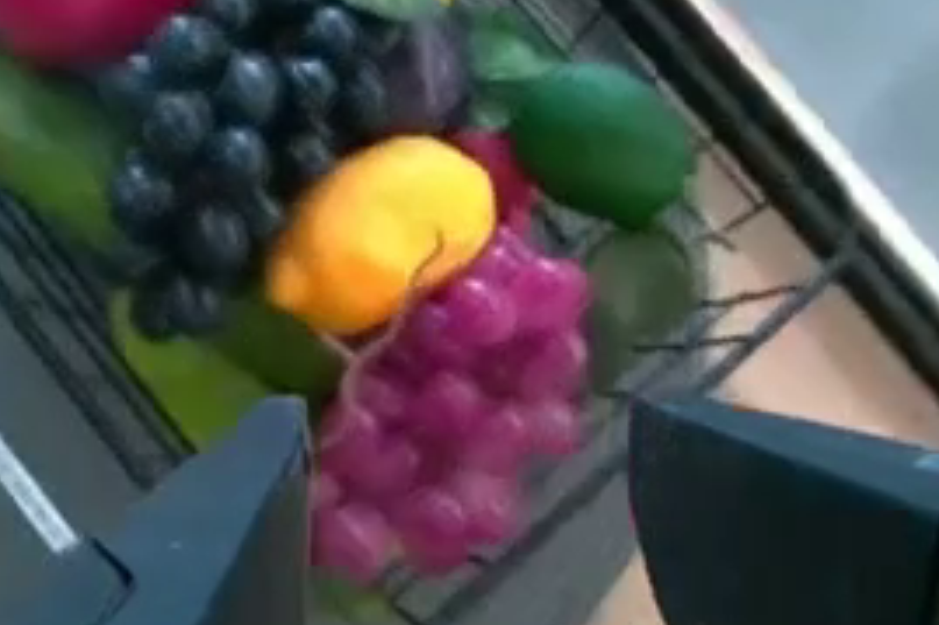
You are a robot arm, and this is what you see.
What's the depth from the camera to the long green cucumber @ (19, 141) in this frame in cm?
32.9
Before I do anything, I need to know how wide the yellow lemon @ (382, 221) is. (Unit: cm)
4.1
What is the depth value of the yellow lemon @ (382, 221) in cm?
30.9
